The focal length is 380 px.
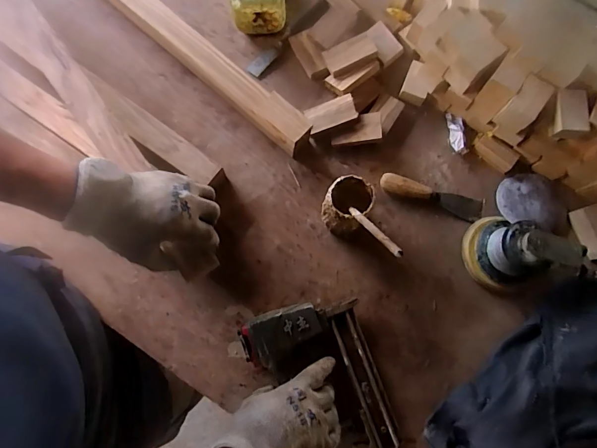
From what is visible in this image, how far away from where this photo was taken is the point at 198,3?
663 millimetres

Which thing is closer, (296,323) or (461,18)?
(296,323)

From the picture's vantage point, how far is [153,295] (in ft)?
1.819

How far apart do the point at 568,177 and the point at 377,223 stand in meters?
0.318

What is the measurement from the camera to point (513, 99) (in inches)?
20.76

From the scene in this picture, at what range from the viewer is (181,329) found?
0.543 m

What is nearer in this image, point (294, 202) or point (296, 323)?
point (296, 323)

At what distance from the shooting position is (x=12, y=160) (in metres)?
0.323

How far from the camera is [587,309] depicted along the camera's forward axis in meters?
0.524

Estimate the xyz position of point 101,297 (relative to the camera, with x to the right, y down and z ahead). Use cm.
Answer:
(-28.6, 10.6, 54.6)

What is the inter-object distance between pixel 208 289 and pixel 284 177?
210mm

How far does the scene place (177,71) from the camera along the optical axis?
0.631 m

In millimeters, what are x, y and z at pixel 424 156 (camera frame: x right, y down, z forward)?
(206, -111, 615)

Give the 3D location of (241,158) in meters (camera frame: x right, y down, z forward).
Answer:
(-0.093, -0.107, 0.613)

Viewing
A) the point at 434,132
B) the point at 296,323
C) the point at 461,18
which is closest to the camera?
the point at 296,323

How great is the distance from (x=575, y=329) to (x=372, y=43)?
1.698 feet

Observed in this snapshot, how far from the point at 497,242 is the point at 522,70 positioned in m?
0.249

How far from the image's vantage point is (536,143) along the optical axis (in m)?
0.587

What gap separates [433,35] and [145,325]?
0.603 metres

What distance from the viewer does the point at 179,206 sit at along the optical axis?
397 millimetres

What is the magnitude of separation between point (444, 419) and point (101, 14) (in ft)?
2.790

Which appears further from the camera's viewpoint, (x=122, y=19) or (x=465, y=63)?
(x=122, y=19)

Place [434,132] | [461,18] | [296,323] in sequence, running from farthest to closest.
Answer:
[434,132] > [461,18] > [296,323]
